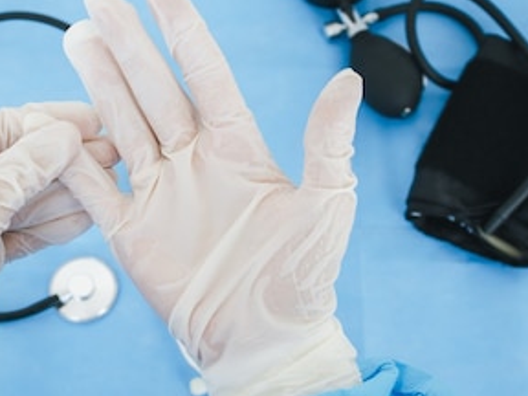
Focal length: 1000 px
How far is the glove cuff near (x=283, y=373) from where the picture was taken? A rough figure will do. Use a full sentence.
The distance between the camera and the glove cuff near (x=283, y=373) comes out to 0.50 meters.

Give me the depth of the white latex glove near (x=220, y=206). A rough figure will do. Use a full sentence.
From the viewpoint of this photo, the white latex glove near (x=220, y=206) is 0.53 meters away.

